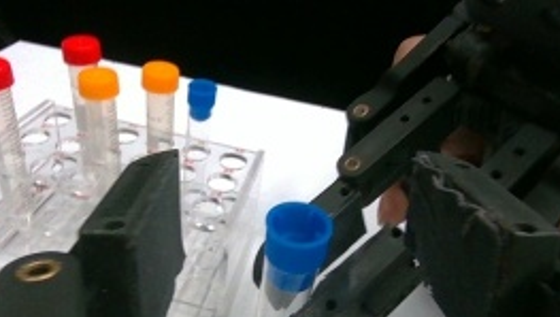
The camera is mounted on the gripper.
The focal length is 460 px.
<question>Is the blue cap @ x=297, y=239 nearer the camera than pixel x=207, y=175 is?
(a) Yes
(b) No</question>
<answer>(a) Yes</answer>
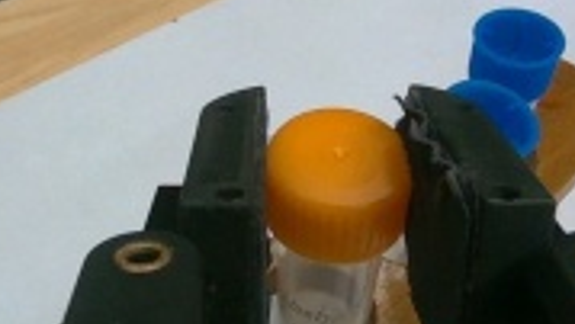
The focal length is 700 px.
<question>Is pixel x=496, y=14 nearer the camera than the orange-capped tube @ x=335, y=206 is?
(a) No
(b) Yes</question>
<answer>(a) No</answer>
